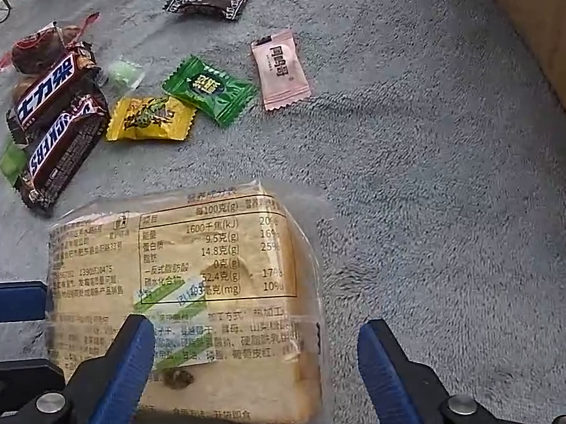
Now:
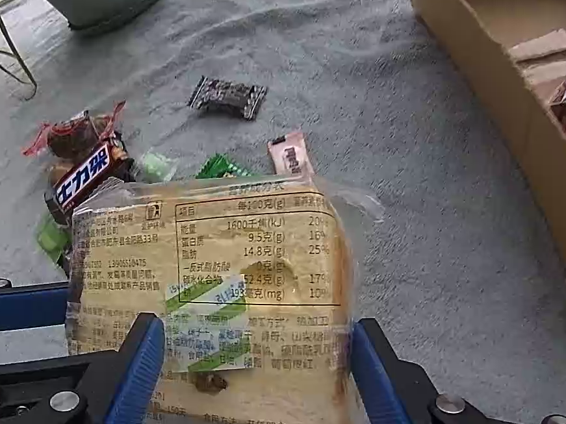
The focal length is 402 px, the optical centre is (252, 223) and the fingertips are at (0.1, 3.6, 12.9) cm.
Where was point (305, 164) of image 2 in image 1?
[293, 64]
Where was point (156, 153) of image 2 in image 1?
[126, 60]
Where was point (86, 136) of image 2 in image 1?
[52, 47]
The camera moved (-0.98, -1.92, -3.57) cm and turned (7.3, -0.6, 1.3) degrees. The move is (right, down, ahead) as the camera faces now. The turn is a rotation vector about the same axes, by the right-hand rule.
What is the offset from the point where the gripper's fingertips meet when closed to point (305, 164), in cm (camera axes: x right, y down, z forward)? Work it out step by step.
In image 1: (293, 64)
Lens distortion: too large to triangulate
Depth ≈ 21.9 cm
Right of the camera = (x - centre x) × depth / focal length = (305 - 252) × 21.9 / 402 = 2.9 cm
Down from the camera = (y - centre y) × depth / focal length = (164 - 223) × 21.9 / 402 = -3.2 cm
Offset = (right, down, depth) - fingertips = (2.9, -3.2, 21.9) - (0.1, 3.6, 12.9) = (2.8, -6.8, 9.0) cm
Would the fingertips close on that exact spot? no
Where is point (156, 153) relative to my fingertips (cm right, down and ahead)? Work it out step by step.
In image 1: (126, 60)
Lens distortion: too large to triangulate
Depth ≈ 26.9 cm
Right of the camera ≈ -6.6 cm
Down from the camera ≈ -4.8 cm
Offset = (right, down, depth) - fingertips = (-6.6, -4.8, 26.9) - (0.1, 3.6, 12.9) = (-6.7, -8.4, 14.0) cm
Would the fingertips close on that exact spot? no
